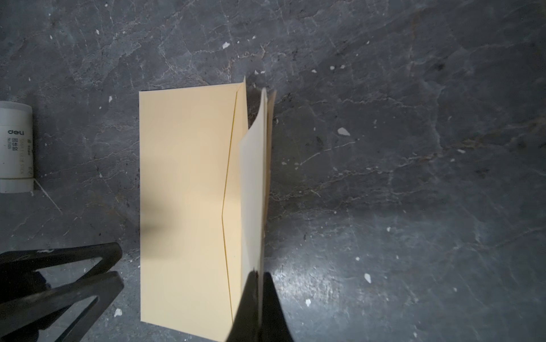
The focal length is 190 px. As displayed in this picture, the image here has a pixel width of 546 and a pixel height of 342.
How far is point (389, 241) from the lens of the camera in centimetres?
14.1

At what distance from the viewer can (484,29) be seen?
12.4cm

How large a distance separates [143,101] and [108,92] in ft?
0.157

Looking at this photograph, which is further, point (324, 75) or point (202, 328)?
point (202, 328)

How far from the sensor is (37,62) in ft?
0.758

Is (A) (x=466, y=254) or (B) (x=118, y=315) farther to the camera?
(B) (x=118, y=315)

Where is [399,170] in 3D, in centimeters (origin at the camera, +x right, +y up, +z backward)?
(10.0, 0.1, -13.8)

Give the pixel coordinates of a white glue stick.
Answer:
(14,148)

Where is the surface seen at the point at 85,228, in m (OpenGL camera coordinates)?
(-0.200, -0.062, -0.219)

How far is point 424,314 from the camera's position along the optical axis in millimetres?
136

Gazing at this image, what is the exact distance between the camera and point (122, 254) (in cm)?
20.5

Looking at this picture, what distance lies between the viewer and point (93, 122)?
21.1cm

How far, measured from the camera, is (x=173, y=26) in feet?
0.595

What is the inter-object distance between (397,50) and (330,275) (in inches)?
6.45

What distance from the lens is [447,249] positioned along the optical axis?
5.19 inches

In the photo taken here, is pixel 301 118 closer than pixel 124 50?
Yes

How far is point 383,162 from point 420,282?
8.4 centimetres

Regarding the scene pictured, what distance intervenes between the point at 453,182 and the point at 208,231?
19.2 cm
